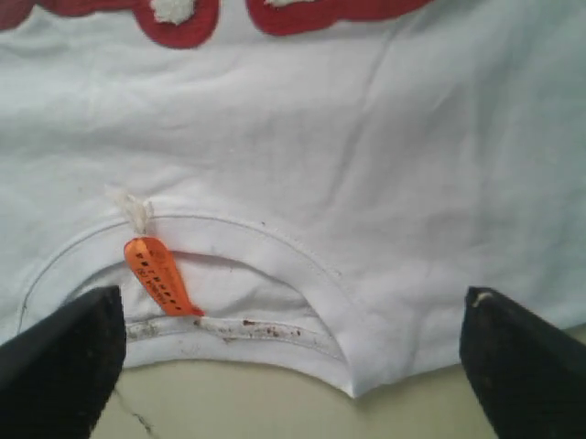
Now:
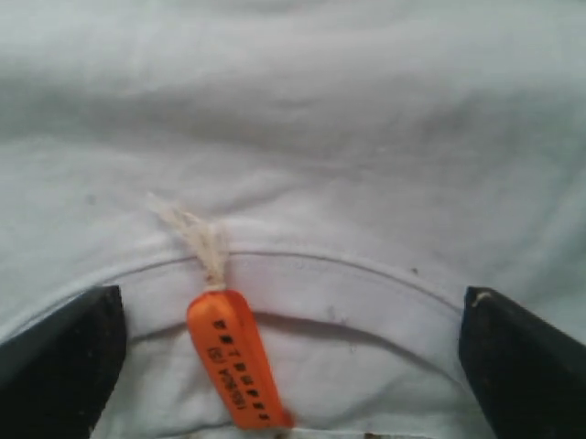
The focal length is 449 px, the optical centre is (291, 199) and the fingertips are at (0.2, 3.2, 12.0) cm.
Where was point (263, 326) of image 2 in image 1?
[178, 258]
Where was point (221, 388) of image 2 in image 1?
[150, 291]
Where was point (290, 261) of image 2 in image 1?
[188, 220]
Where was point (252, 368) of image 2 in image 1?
[164, 280]
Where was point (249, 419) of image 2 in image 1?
[171, 309]
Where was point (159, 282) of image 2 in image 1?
[120, 234]
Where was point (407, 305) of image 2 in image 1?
[259, 243]
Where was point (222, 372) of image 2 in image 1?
[148, 282]
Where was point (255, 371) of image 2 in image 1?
[166, 282]
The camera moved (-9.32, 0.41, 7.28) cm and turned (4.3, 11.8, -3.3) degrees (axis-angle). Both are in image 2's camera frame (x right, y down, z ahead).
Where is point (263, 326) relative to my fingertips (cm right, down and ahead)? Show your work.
Match in image 1: (178, 258)
Lens distortion: small
Without the rotation = (178, 258) rotated by (-4.3, -11.8, 3.3) degrees = (66, 289)
Disparity in x = 66 - 263 = -197 px
Pixels from centre = 66 - 291 = -225 px
Depth = (focal length × move right - pixels from centre × move ahead) / disparity = (449 × (-9.32) - (-225) × 7.28) / (-197) = (-4184.68 - (-1638)) / (-197) = -2546.68 / (-197) = 12.9 cm
Right of the camera = (x - centre x) × depth / focal length = (263 - 291) × 12.9 / 449 = -0.8 cm
Down from the camera = (y - centre y) × depth / focal length = (326 - 199) × 12.9 / 449 = 3.6 cm
From the fingertips = (right, down, depth) - fingertips = (-0.8, 3.6, 12.9) - (0.2, 3.2, 12.0) = (-1.0, 0.4, 0.9) cm
Is that point where the fingertips would close? maybe
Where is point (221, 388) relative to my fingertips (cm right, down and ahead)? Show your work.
Match in image 1: (150, 291)
Lens distortion: small
Without the rotation = (150, 291) rotated by (-4.3, -11.8, 3.3) degrees = (29, 325)
Disparity in x = 29 - 221 = -192 px
Pixels from centre = 29 - 291 = -262 px
Depth = (focal length × move right - pixels from centre × move ahead) / disparity = (449 × (-9.32) - (-262) × 7.28) / (-192) = (-4184.68 - (-1907.36)) / (-192) = -2277.32 / (-192) = 11.9 cm
Right of the camera = (x - centre x) × depth / focal length = (221 - 291) × 11.9 / 449 = -1.9 cm
Down from the camera = (y - centre y) × depth / focal length = (388 - 199) × 11.9 / 449 = 5.0 cm
From the fingertips = (right, down, depth) - fingertips = (-1.9, 5.0, 11.9) - (0.2, 3.2, 12.0) = (-2.1, 1.8, -0.1) cm
Is that point where the fingertips would close? maybe
